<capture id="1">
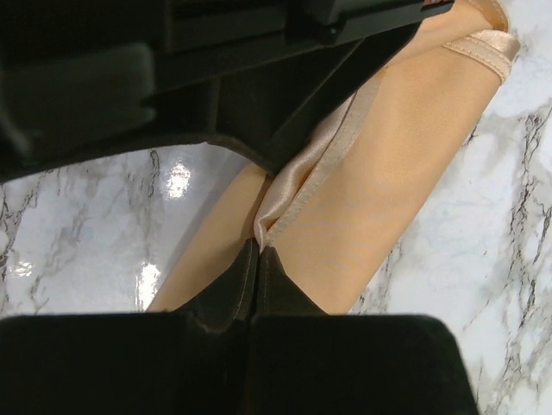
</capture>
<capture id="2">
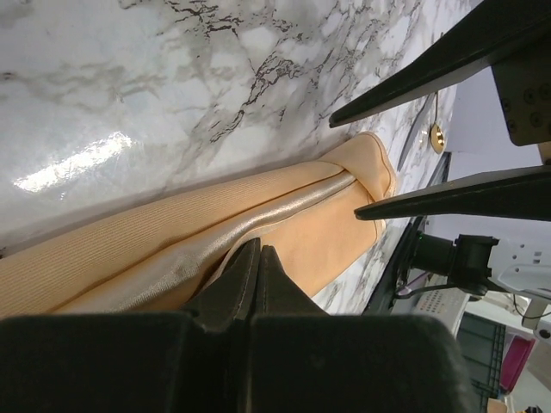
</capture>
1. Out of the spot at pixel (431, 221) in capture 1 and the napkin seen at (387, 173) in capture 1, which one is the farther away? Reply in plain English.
The spot at pixel (431, 221) in capture 1 sits farther back.
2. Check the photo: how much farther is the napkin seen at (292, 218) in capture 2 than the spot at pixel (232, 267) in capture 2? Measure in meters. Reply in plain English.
0.051 m farther.
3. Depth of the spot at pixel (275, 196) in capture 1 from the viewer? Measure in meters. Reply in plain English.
Close to 0.139 m.
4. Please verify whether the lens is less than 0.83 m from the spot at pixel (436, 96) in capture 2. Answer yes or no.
yes
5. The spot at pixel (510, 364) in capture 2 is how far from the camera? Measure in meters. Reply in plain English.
About 2.349 m from the camera.
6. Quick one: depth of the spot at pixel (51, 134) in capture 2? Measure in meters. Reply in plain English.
0.078 m or so.
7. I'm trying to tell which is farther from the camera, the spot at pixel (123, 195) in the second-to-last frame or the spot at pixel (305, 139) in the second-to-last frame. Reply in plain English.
the spot at pixel (123, 195) in the second-to-last frame
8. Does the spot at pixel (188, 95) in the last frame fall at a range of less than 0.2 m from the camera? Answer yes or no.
yes
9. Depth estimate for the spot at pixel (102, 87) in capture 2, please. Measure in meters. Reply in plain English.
It's roughly 0.085 m from the lens.
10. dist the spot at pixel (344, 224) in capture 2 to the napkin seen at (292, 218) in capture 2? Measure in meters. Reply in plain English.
Best guess: 0.060 m.
